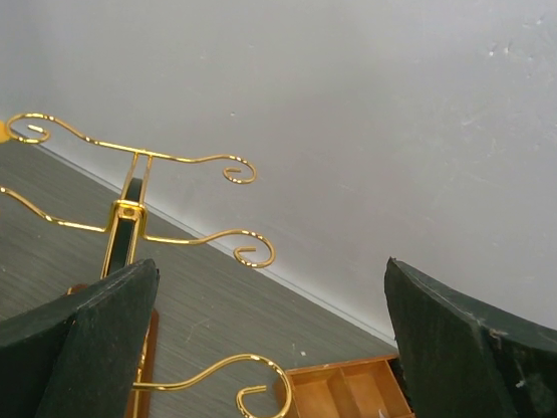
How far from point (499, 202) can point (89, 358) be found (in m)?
0.555

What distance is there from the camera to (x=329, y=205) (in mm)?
615

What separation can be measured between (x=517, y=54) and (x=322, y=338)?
1.552 ft

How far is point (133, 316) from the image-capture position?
125mm

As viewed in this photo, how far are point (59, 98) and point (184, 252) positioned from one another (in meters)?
0.338

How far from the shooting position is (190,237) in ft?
2.279

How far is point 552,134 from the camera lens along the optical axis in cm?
46.7

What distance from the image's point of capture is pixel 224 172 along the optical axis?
1.931 ft

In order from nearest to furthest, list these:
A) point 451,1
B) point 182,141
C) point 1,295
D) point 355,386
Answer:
point 451,1 < point 1,295 < point 355,386 < point 182,141

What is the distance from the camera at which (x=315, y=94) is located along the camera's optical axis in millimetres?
534

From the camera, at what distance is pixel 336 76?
513 millimetres

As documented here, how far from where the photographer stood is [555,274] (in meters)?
0.556

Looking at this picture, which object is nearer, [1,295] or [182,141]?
[1,295]

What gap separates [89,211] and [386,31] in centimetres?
52.3

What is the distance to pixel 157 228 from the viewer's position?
68.4 cm

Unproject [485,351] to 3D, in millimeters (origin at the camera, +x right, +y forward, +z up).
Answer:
(41, 77, -28)

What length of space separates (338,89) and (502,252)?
0.330 metres

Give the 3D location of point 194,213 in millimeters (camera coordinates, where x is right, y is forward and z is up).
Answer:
(-152, 710, -8)

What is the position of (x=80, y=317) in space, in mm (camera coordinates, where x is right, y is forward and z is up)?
(-46, 91, -25)

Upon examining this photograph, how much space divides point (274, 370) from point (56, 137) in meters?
0.560

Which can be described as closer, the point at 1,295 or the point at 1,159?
the point at 1,295

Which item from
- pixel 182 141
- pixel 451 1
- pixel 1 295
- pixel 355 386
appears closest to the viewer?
pixel 451 1
